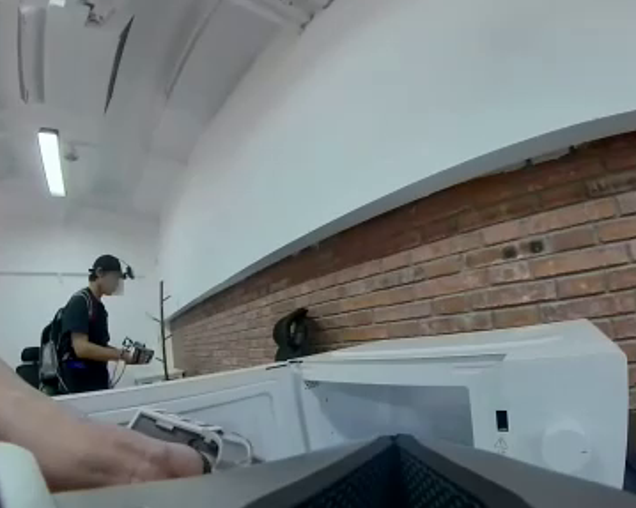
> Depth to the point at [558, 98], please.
roughly 42.7 cm
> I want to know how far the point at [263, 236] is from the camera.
roughly 139.2 cm
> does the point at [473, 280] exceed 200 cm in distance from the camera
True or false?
false
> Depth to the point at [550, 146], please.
roughly 47.8 cm
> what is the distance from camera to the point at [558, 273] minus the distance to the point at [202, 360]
roughly -222.8 cm
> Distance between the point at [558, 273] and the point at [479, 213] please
roughly 27.8 cm
